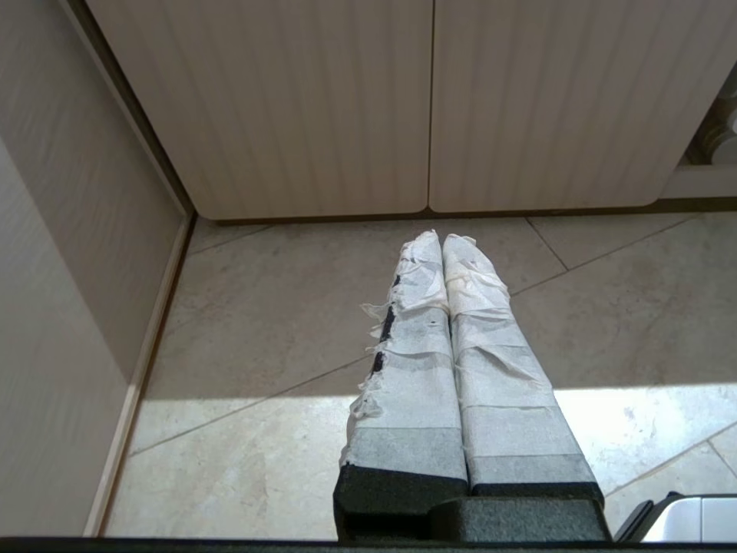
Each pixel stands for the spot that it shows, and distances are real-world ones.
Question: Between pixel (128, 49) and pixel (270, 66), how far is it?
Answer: About 186 mm apart.

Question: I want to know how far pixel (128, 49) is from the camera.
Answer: Depth: 682 mm.

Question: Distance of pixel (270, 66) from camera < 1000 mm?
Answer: yes

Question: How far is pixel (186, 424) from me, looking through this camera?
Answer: Maybe 781 mm.

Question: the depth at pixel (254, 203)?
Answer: It's roughly 922 mm from the lens.

